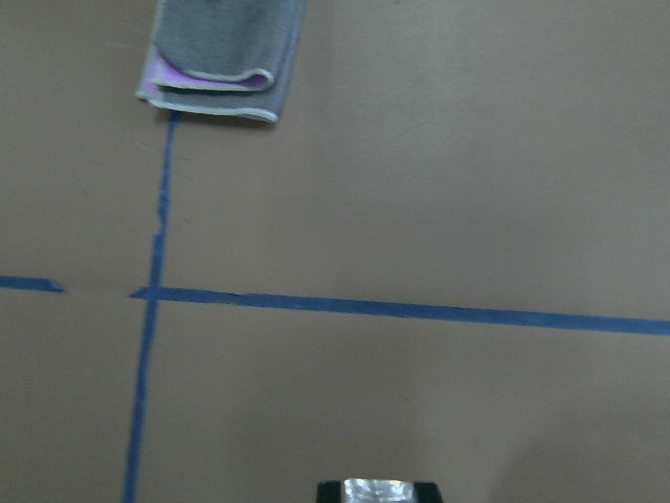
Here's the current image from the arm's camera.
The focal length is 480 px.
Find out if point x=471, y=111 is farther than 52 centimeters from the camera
No
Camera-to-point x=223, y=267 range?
36.8 centimeters
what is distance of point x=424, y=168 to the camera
36.3 centimeters
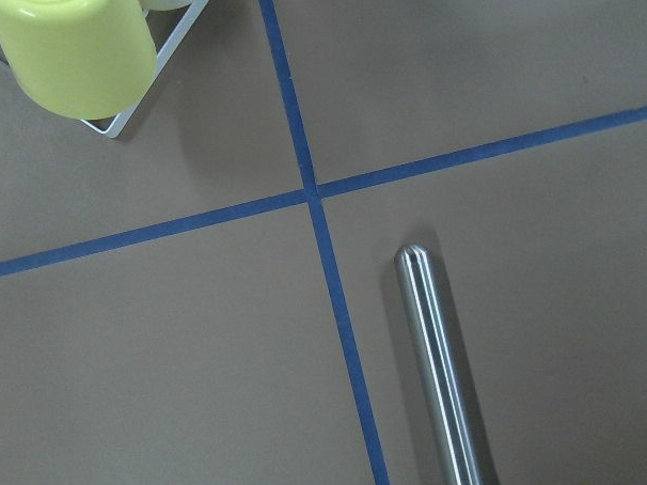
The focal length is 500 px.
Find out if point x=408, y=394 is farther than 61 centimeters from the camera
No
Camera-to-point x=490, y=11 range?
35.0 centimeters
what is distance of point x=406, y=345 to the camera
34.4 centimeters
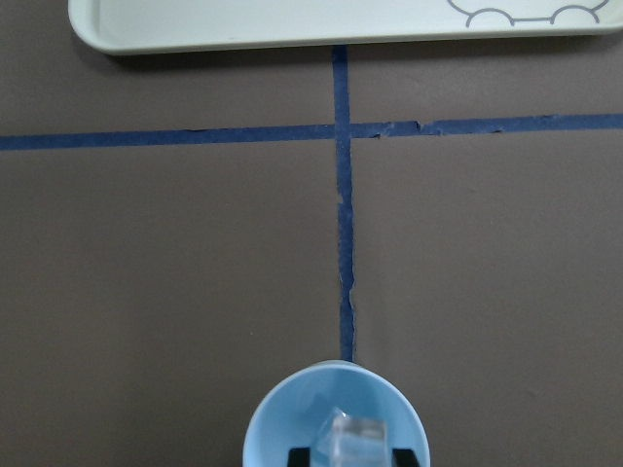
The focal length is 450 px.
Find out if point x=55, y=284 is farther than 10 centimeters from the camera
Yes
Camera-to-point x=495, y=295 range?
27.2 centimeters
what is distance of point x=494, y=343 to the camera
26.8 centimeters
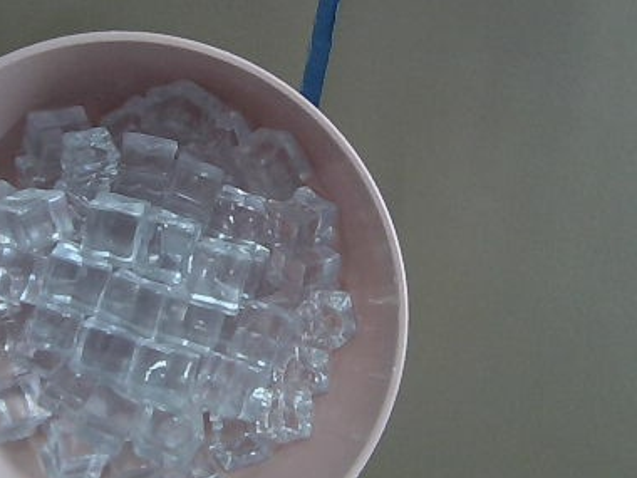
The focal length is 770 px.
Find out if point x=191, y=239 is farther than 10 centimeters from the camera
Yes
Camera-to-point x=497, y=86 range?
36.6 centimeters
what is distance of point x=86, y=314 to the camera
31.4 centimeters
